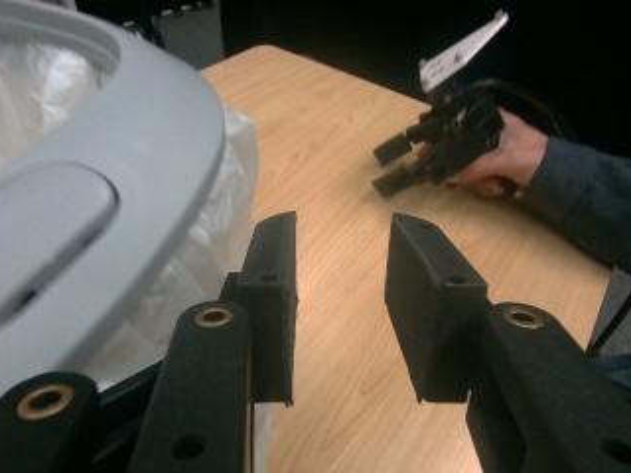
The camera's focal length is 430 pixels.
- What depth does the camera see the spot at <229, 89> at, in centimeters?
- I'd say 62 centimeters.
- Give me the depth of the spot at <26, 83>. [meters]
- 0.16 meters or so.
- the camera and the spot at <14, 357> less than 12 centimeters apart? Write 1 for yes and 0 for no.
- 1
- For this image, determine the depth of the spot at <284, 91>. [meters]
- Approximately 0.62 meters.
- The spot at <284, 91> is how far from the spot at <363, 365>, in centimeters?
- roughly 43 centimeters
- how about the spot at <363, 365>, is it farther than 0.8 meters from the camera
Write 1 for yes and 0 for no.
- 0
